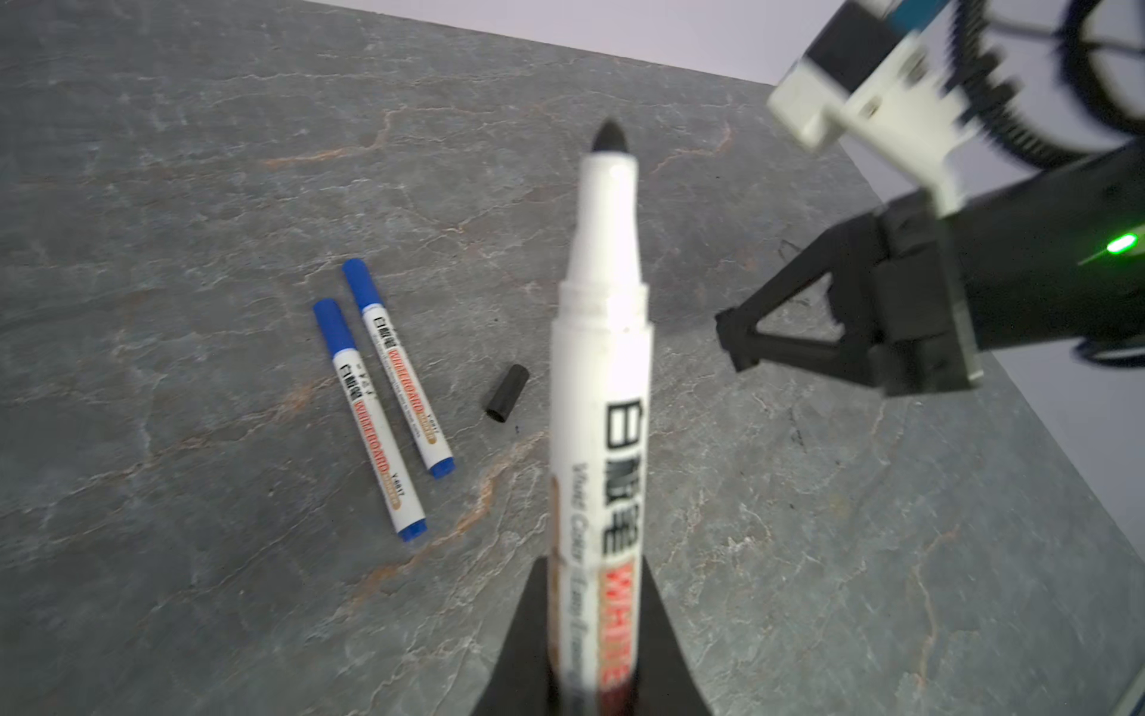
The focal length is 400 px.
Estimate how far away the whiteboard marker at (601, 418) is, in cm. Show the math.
True span ≈ 1.2 cm
Opposite edges: (550, 418), (648, 419)
Span in the image = √((648 − 550)² + (419 − 418)²) = 98 px
Distance = focal length × true span ÷ span in the image = 400 × 1.2 ÷ 98 = 4.9 cm
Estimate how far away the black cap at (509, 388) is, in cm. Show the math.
True span ≈ 3.6 cm
Opposite edges: (493, 419), (522, 366)
Span in the image = √((522 − 493)² + (419 − 366)²) = 60 px
Distance = focal length × true span ÷ span in the image = 400 × 3.6 ÷ 60 = 24.0 cm
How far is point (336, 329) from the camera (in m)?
0.231
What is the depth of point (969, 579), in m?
0.313
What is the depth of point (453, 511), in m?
0.220
